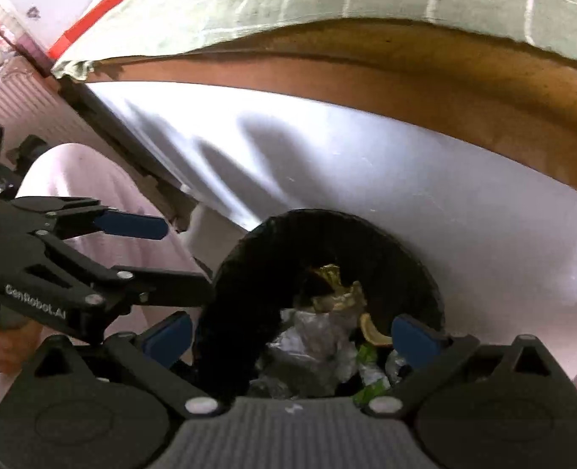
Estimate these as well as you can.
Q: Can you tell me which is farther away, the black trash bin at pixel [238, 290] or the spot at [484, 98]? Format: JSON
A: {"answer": "black trash bin at pixel [238, 290]"}
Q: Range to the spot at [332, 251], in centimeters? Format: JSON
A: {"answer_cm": 41.2}
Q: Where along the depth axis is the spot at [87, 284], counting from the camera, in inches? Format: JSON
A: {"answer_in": 4.8}
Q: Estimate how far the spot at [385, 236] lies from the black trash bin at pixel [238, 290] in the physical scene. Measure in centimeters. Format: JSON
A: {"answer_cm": 19.7}
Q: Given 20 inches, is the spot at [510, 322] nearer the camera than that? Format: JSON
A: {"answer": true}
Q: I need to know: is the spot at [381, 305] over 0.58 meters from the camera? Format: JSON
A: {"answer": false}
